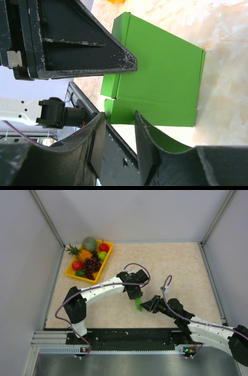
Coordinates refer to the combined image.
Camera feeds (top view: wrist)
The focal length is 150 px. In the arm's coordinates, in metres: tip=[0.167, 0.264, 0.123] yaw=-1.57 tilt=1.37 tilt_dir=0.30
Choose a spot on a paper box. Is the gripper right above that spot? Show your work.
Paper box: at (159, 77)
Spot straight below the gripper: (120, 114)
Error right in the image: about 0.023 m
Error up in the image: about 0.041 m
Image right, in the arm's axes = (cos(yaw), sin(yaw)) = (cos(-1.57), sin(-1.57)) = (0.001, -1.000)
Image up, in the arm's axes = (-sin(yaw), cos(yaw)) = (1.000, 0.001)
Move = error right * image right + error up * image up = 0.023 * (0.001, -1.000) + 0.041 * (1.000, 0.001) = (0.041, -0.023) m
Target = tip + move = (0.167, 0.264) + (0.041, -0.023) = (0.208, 0.241) m
Distance to move = sqrt(0.041^2 + (-0.023)^2) = 0.047 m
Lined up (within 0.02 m)? 0.047 >= 0.02, so no
